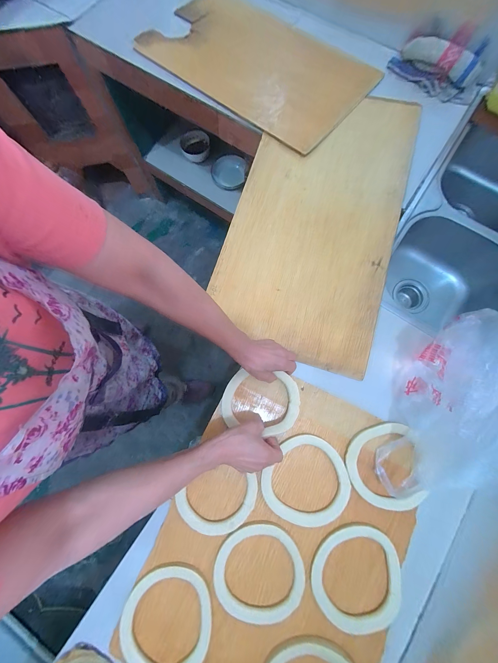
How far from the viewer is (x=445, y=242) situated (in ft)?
2.318

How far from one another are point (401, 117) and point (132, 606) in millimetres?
1357

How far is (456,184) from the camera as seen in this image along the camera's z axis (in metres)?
0.934

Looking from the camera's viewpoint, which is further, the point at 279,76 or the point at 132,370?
the point at 279,76

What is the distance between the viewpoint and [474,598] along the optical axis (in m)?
0.442

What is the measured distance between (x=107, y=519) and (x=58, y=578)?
1551 millimetres

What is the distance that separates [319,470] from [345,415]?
125 mm

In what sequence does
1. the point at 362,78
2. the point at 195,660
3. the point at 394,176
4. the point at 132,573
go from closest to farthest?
the point at 195,660, the point at 132,573, the point at 394,176, the point at 362,78

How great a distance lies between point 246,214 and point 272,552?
2.503ft

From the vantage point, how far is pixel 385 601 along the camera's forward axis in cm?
42.8

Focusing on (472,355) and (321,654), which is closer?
(472,355)

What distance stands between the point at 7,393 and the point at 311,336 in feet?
1.612

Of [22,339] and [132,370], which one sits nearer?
[22,339]

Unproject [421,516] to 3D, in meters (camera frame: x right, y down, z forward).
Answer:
(0.355, 0.380, 0.486)

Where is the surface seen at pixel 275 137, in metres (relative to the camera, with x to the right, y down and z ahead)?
(0.075, -0.549, 0.670)

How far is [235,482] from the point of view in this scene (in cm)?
48.0

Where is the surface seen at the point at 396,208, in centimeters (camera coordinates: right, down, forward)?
(37.3, -31.4, 60.1)

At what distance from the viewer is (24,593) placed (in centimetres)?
21.6

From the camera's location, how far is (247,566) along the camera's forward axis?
454 mm

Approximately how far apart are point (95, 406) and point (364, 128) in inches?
39.41

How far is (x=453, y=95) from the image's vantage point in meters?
0.740

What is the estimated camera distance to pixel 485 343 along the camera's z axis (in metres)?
0.366

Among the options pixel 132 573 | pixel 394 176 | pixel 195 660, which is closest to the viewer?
pixel 195 660
